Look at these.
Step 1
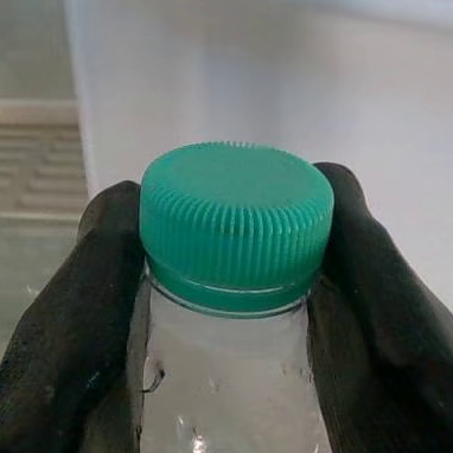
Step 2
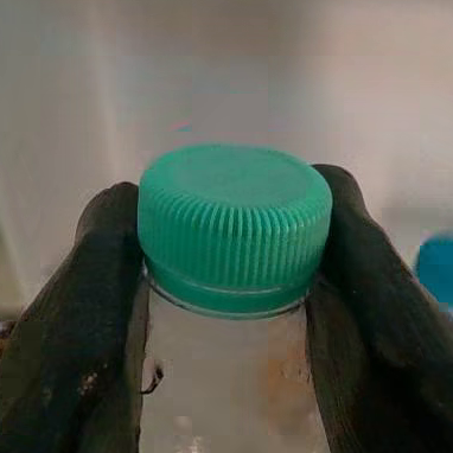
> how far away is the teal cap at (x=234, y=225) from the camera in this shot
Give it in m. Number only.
0.07
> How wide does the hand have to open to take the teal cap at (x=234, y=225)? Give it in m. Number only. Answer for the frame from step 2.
0.03
